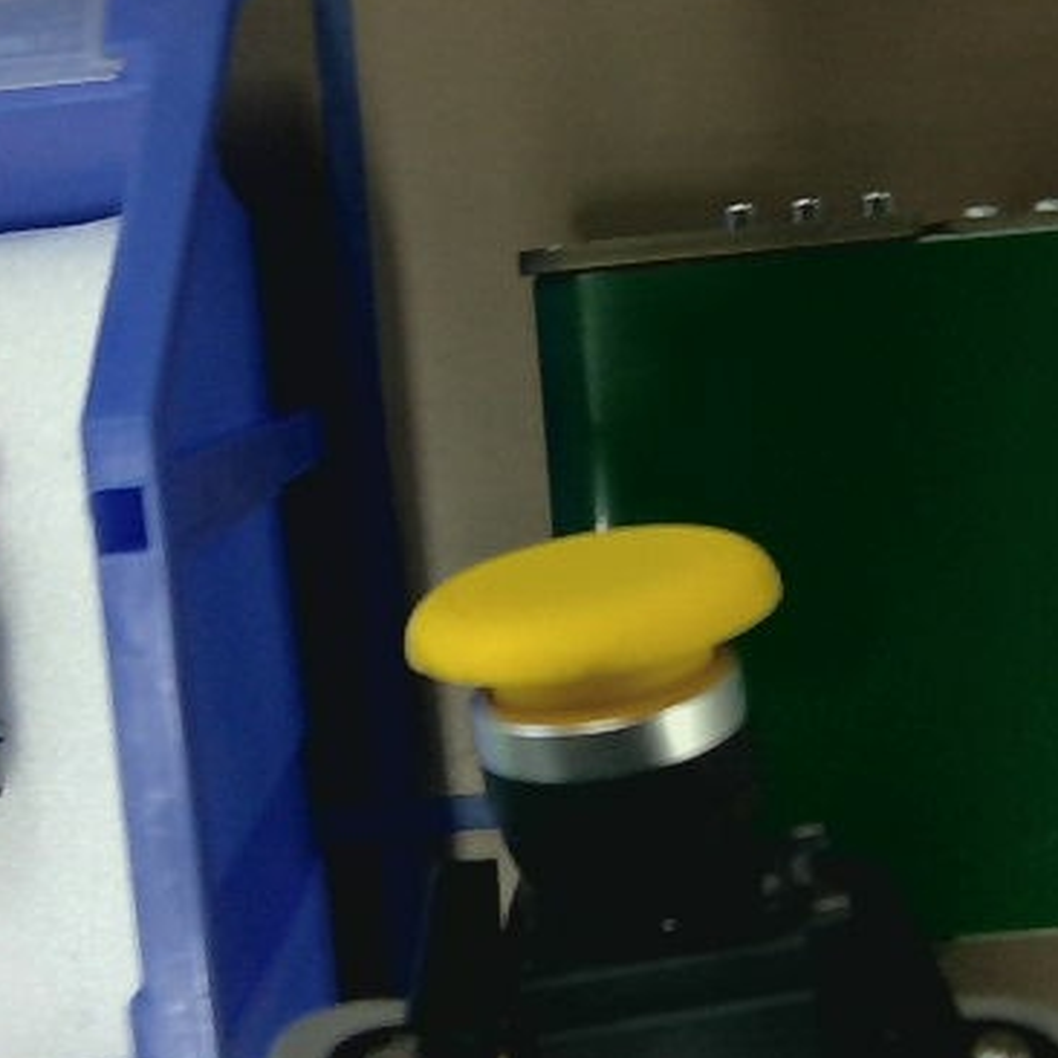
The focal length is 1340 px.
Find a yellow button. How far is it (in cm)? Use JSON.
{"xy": [576, 625], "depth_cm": 14.1}
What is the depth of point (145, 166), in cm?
25.0
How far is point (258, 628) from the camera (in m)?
0.31
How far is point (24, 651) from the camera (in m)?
0.33
